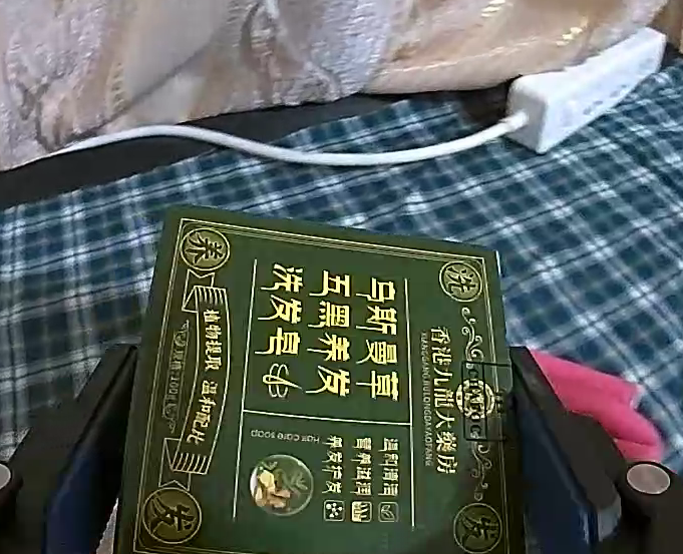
pixel [497, 393] depth value (millimetres): 106
larger camera distance pixel [263, 209] or pixel [125, 297]: pixel [263, 209]
pixel [78, 188] / pixel [313, 312] distance (millimetres): 305
pixel [78, 188] depth (millimetres): 359
depth at pixel [328, 370] (millimetres): 101
